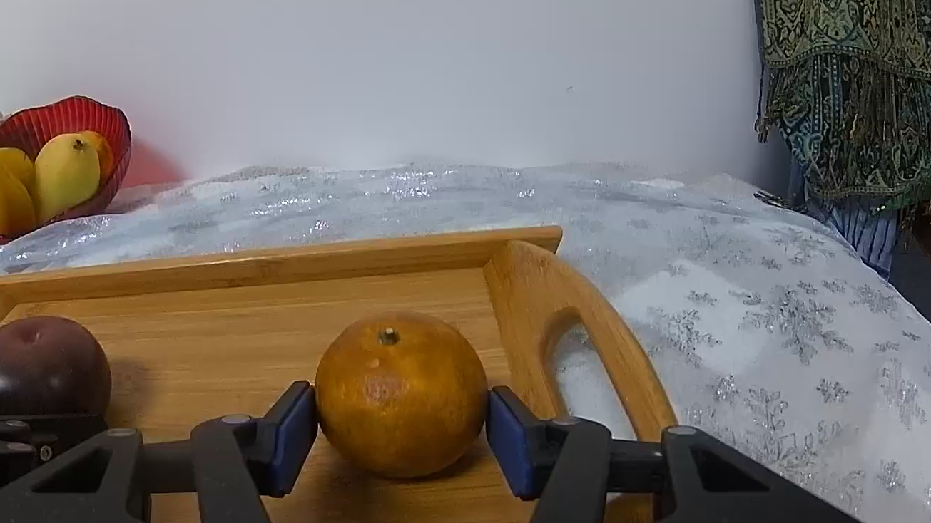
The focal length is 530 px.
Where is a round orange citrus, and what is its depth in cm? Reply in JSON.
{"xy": [401, 382], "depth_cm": 14.0}
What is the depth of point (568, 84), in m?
0.526
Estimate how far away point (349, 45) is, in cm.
52.6
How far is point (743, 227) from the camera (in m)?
0.333
